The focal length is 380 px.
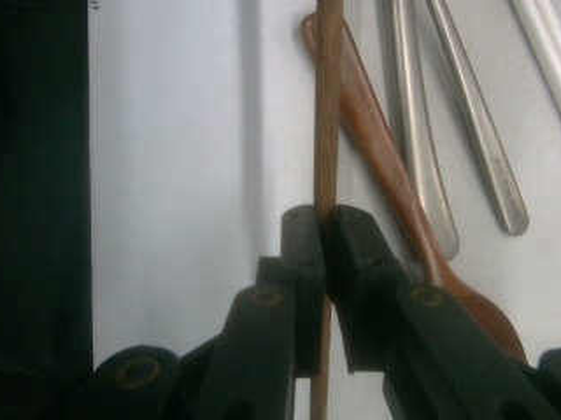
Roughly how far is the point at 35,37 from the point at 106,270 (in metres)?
0.10

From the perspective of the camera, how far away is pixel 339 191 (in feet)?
0.48

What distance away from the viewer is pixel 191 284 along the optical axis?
0.453ft

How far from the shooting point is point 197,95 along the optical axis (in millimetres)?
131

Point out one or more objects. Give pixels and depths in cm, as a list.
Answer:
- white table (184, 132): 13.2 cm
- reddish wooden spoon (397, 175): 14.0 cm
- thin brown wooden chopstick (326, 105): 8.6 cm

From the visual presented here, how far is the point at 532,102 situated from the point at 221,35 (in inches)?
5.21

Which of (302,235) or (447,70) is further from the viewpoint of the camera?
(447,70)

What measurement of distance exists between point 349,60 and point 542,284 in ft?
0.45

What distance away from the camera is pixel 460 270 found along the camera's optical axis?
161mm

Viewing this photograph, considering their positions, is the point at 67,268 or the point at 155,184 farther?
the point at 67,268

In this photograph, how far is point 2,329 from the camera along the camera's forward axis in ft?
0.54

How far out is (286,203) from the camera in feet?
0.47

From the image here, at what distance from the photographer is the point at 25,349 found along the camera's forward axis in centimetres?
16.9

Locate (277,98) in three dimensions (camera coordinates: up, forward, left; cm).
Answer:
(4.0, 13.7, 0.1)

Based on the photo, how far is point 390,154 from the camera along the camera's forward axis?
14.0cm

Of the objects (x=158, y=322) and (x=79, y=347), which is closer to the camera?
(x=158, y=322)

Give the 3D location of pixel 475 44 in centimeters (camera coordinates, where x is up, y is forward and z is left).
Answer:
(6.7, 15.2, -7.9)

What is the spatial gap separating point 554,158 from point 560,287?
0.200 feet
